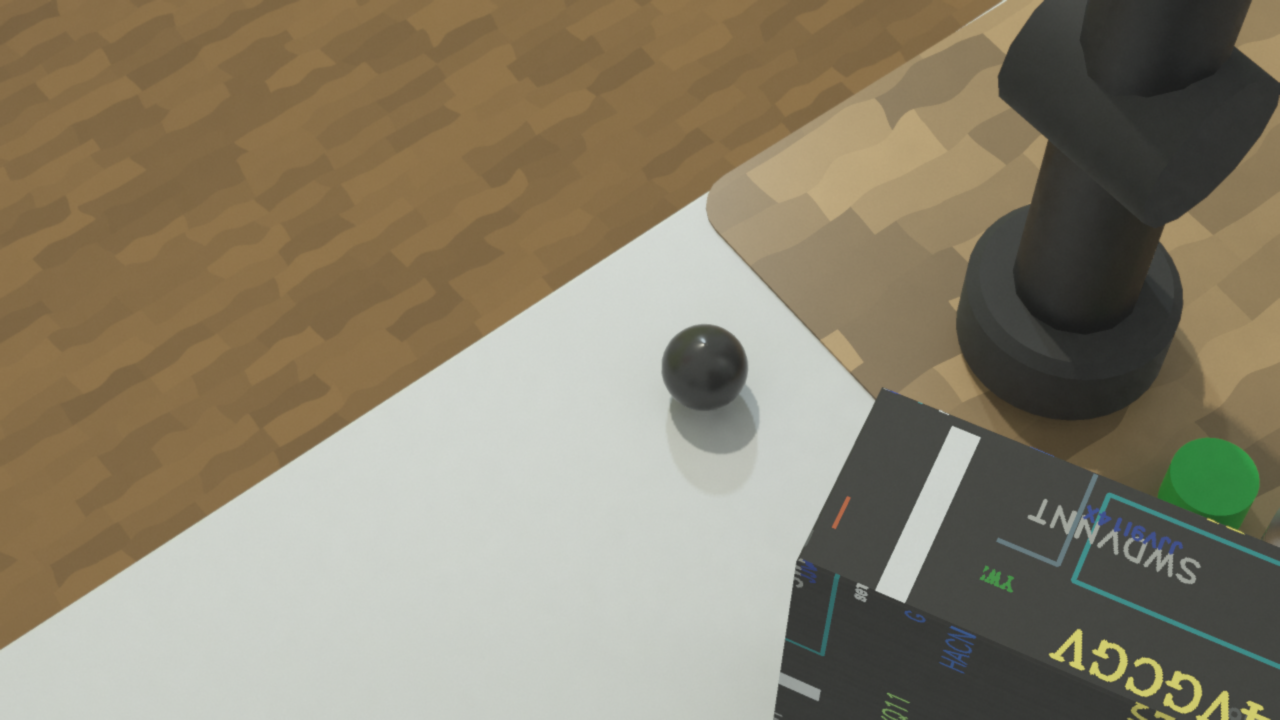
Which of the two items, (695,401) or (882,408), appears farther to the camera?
(695,401)

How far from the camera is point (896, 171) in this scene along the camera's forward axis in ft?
2.595

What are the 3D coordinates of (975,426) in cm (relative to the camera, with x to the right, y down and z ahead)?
(8.6, 1.7, 54.7)

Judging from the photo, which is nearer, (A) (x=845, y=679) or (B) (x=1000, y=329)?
(A) (x=845, y=679)

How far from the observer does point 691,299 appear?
30.03 inches

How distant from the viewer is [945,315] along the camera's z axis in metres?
0.758

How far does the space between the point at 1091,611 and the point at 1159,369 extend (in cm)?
23.2

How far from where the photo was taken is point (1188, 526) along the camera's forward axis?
0.532 metres

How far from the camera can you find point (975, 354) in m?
0.732

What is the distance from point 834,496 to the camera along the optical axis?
0.537 metres

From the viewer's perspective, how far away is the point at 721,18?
70.43 inches

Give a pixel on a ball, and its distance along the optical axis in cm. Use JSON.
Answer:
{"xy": [704, 367], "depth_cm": 71.5}

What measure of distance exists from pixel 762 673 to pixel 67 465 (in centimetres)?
99.0

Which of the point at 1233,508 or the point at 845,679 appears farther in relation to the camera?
the point at 1233,508

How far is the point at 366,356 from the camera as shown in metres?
1.613

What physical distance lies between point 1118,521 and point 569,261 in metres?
1.146

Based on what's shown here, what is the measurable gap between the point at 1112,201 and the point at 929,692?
0.179 m

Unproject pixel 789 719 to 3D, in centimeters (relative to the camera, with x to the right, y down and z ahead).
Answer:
(4.3, 10.3, 61.0)
